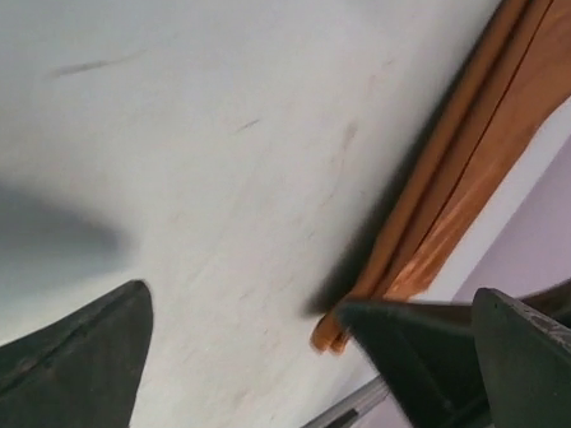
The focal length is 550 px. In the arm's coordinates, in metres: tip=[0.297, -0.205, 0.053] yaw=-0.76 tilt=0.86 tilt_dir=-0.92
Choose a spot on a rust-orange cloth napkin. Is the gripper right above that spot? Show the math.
Rust-orange cloth napkin: at (484, 111)
Where the gripper would land: (197, 210)
Offset right in the picture ≈ 0.162 m
Offset up in the picture ≈ -0.066 m, after correcting for the viewing angle (in raw pixels, the point is above the landing spot)
Picture right, in the arm's axes = (cos(yaw), sin(yaw)) = (cos(-0.76), sin(-0.76)) = (0.725, -0.689)
Picture up, in the arm's axes = (-sin(yaw), cos(yaw)) = (0.689, 0.725)
Move = offset right × picture right + offset up × picture up = 0.162 × (0.725, -0.689) + (-0.066) × (0.689, 0.725) = (0.072, -0.159) m
Goal = tip + move = (0.297, -0.205) + (0.072, -0.159) = (0.369, -0.364) m
Length of the move = √(0.072² + (-0.159)²) = 0.175 m
Lined up (within 0.02 m)? 0.175 ≥ 0.02, so no
